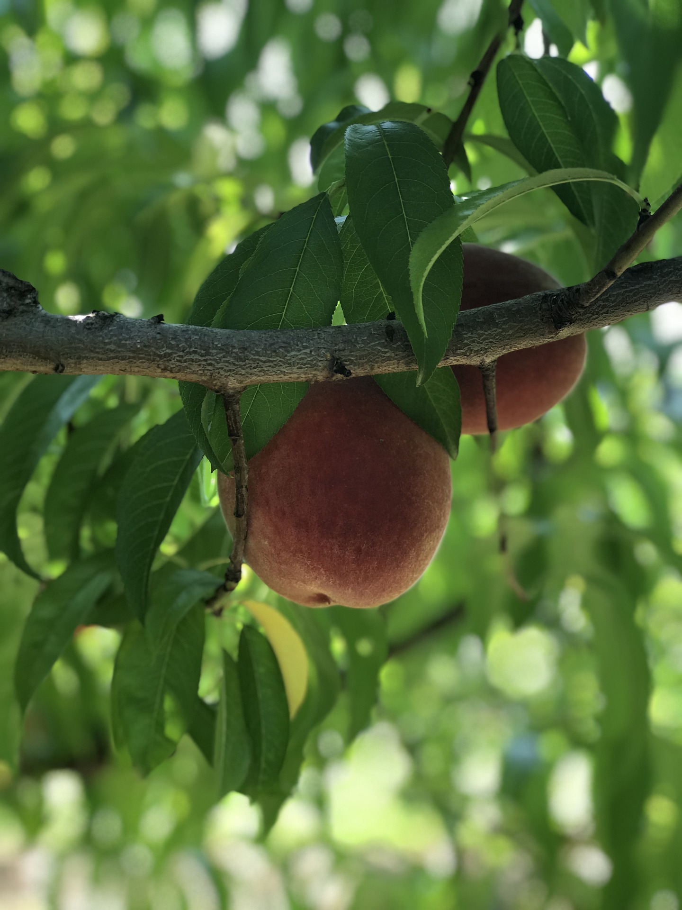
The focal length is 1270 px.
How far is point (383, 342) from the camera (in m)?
0.356
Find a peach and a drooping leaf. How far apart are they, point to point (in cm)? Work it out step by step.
Peach: at (344, 500), depth ≈ 40.0 cm
Drooping leaf: at (278, 302), depth ≈ 36.6 cm
Offset in the image plane ≈ 6.1 cm
Depth offset = 40.0 - 36.6 = 3.4 cm
Total distance = √(offset in the image plane² + depth offset²) = √(6.1² + 3.4²) = 7.0 cm
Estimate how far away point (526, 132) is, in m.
0.407
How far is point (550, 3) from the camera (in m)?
0.451
